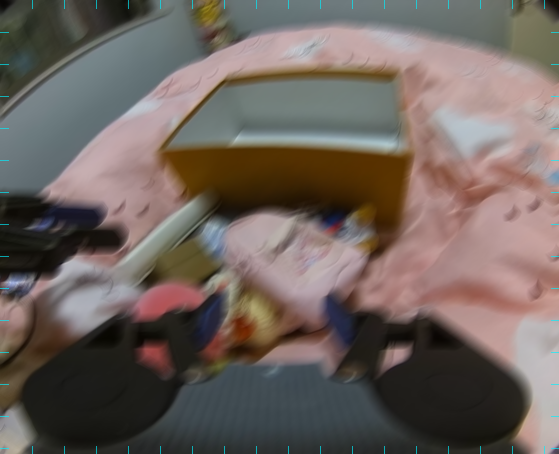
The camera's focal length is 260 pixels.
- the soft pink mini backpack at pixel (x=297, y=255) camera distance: 209 millimeters
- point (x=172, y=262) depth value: 260 millimeters
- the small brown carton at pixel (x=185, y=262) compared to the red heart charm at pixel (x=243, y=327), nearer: the red heart charm
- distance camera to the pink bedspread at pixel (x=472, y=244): 188 millimeters
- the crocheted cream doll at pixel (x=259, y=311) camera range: 208 millimeters
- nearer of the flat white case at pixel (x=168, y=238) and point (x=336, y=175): point (x=336, y=175)
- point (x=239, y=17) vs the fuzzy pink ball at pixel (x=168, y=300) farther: point (x=239, y=17)
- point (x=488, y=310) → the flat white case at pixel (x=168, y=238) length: 336 millimeters
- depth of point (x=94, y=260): 274 millimeters
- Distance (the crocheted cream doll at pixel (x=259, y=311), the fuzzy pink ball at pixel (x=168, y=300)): 78 millimeters
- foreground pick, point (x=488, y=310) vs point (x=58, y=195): point (x=488, y=310)
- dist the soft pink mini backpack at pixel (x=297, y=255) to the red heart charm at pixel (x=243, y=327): 73 millimeters
